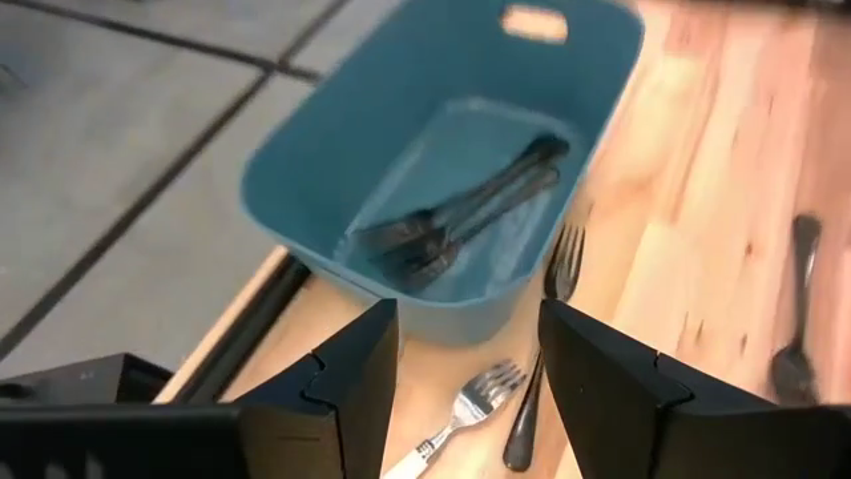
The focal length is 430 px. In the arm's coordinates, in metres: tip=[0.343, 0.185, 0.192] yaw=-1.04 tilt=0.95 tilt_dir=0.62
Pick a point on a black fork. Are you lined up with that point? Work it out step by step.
Black fork: pixel (563, 276)
Going straight down, the gripper lands at: (485, 446)
Gap right in the image: about 0.065 m
Gap up in the image: about 0.113 m
Image right, in the arm's axes = (cos(yaw), sin(yaw)) = (cos(-1.04), sin(-1.04)) = (0.506, -0.862)
Image up, in the arm's axes = (-sin(yaw), cos(yaw)) = (0.862, 0.506)
Move = gap right * image right + gap up * image up = 0.065 * (0.506, -0.862) + 0.113 * (0.862, 0.506) = (0.130, 0.001) m
Goal = tip + move = (0.343, 0.185) + (0.130, 0.001) = (0.473, 0.186) m
Length of the move = sqrt(0.130^2 + 0.001^2) = 0.130 m
Lined up (within 0.02 m)? 0.130 >= 0.02, so no
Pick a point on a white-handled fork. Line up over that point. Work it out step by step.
White-handled fork: pixel (452, 425)
Going straight down, the gripper lands at: (485, 446)
Gap right in the image: about -0.020 m
Gap up in the image: about 0.013 m
Image right, in the arm's axes = (cos(yaw), sin(yaw)) = (cos(-1.04), sin(-1.04)) = (0.506, -0.862)
Image up, in the arm's axes = (-sin(yaw), cos(yaw)) = (0.862, 0.506)
Move = gap right * image right + gap up * image up = -0.020 * (0.506, -0.862) + 0.013 * (0.862, 0.506) = (0.001, 0.024) m
Goal = tip + move = (0.343, 0.185) + (0.001, 0.024) = (0.344, 0.209) m
Length of the move = sqrt(0.001^2 + 0.024^2) = 0.024 m
Lined up before moving (within 0.02 m)? 0.024 >= 0.02, so no
